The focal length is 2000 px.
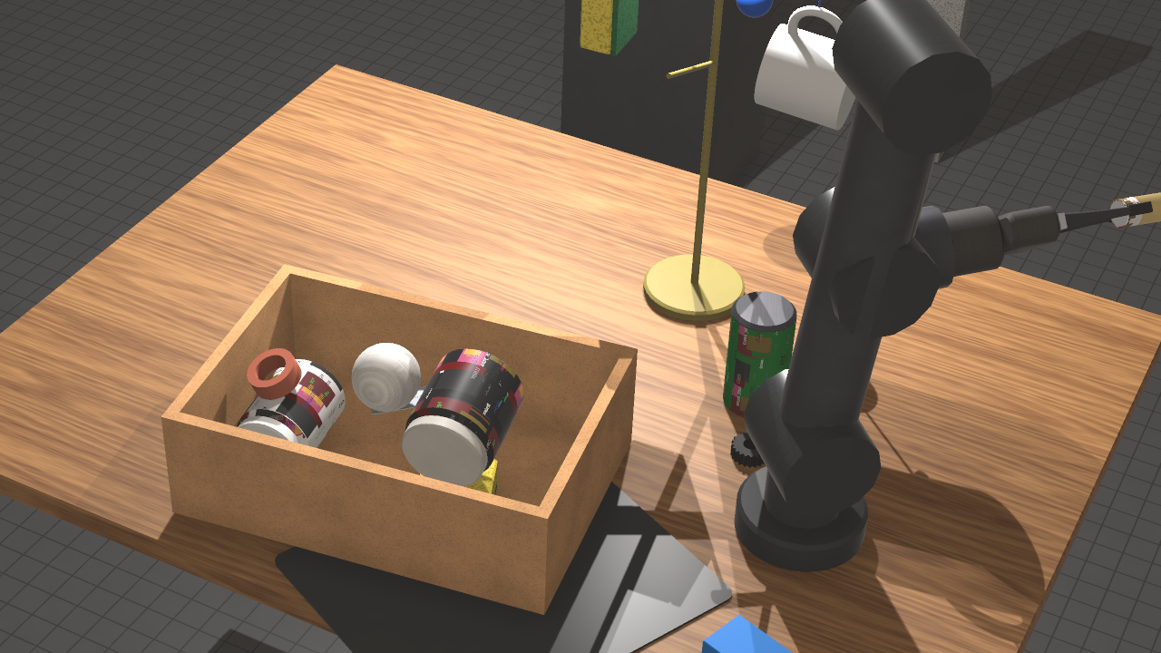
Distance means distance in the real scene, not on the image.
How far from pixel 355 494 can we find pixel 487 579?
143 millimetres

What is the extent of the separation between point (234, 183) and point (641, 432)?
0.64 metres

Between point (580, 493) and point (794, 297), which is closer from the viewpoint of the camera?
point (580, 493)

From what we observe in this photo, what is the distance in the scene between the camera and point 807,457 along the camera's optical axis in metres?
1.80

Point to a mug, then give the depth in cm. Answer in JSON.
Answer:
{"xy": [804, 73], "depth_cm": 197.9}

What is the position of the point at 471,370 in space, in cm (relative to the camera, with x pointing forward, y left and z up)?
(185.5, 10.2, -4.1)

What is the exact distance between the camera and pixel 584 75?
3.71 m

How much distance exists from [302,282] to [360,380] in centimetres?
17.5

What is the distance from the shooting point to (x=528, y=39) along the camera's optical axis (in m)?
4.30

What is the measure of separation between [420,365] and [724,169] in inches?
72.47

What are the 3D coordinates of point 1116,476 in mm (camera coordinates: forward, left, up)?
(3237, -868, -243)

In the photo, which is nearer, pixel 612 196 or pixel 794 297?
pixel 794 297

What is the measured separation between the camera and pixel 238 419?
1.99 metres

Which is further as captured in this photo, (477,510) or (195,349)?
(195,349)

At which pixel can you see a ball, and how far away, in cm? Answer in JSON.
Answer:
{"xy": [385, 376], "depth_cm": 189.8}

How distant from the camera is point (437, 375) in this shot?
186.7cm

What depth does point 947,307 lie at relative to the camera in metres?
2.23

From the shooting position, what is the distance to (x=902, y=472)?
2.01m

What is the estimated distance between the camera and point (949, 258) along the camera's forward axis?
5.734 ft
